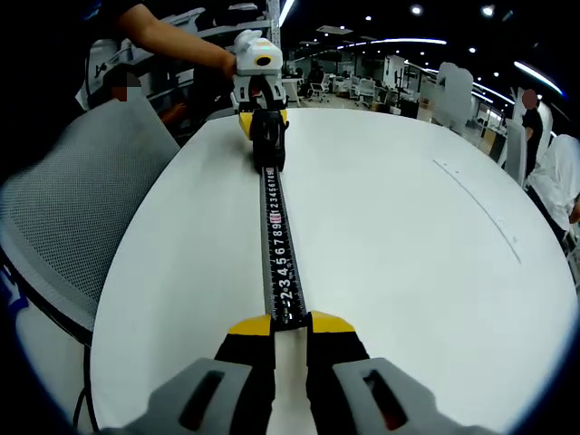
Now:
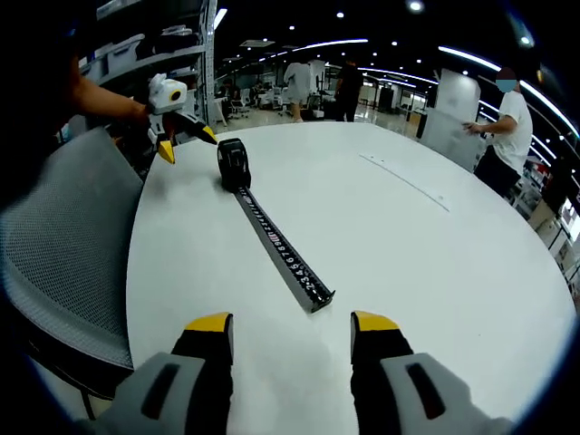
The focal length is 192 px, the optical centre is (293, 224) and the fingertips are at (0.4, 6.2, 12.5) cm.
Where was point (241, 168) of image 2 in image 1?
[273, 143]
